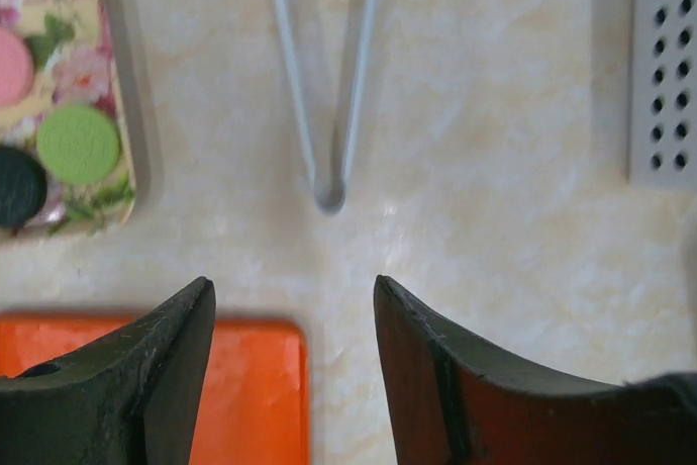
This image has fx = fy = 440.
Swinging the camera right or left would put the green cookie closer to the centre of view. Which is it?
left
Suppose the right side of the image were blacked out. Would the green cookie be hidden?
no
